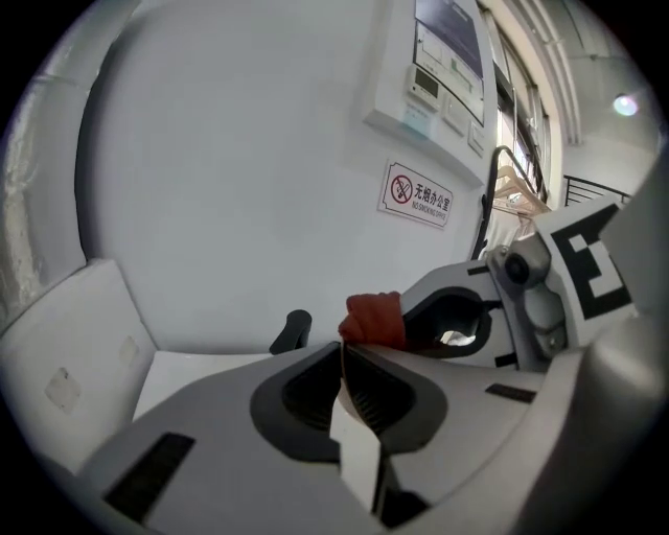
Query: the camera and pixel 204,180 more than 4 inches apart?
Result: Yes
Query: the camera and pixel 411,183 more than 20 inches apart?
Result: No
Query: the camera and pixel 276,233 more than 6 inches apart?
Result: Yes
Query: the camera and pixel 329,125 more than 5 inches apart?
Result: Yes
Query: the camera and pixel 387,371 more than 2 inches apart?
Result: Yes
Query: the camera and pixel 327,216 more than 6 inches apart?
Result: Yes
